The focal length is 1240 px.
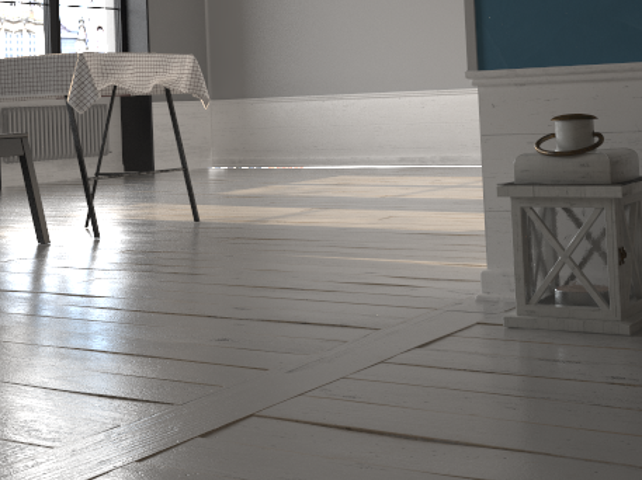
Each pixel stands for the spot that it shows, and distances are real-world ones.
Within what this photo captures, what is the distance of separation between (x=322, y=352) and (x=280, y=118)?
807 centimetres

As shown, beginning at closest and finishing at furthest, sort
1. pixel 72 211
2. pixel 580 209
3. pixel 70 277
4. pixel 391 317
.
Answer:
pixel 580 209 → pixel 391 317 → pixel 70 277 → pixel 72 211

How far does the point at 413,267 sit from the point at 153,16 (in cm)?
677

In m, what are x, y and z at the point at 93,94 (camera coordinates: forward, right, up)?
(5.07, -0.94, 0.59)

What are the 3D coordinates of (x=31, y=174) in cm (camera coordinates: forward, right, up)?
(502, -118, 26)

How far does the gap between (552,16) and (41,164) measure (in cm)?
700

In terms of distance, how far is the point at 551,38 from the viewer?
316cm

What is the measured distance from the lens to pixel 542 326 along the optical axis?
2896 millimetres

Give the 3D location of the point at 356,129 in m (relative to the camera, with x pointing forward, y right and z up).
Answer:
(10.30, 0.29, 0.91)

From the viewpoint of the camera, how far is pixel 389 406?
7.33 feet

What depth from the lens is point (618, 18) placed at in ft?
10.1

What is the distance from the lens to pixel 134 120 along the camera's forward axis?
33.9 feet

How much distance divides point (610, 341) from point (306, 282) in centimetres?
119

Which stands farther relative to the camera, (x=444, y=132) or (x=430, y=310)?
(x=444, y=132)

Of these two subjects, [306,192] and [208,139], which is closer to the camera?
[306,192]

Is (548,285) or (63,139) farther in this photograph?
(63,139)

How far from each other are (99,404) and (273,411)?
331 millimetres

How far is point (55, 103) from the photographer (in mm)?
9695

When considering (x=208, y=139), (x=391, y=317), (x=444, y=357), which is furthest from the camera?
(x=208, y=139)

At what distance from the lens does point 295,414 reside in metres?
2.19

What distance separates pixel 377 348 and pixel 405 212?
10.7 ft

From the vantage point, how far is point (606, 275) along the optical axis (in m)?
2.86

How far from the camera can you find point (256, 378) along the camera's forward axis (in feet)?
8.11
